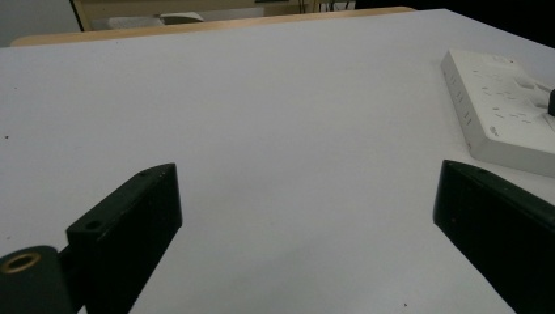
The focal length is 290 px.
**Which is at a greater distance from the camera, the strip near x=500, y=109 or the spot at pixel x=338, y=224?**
The strip near x=500, y=109

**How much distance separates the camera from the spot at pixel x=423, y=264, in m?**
0.172m

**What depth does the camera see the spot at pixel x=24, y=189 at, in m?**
0.186m

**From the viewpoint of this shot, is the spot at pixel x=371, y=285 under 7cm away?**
No

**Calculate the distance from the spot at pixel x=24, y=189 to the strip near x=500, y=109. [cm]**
39.9cm

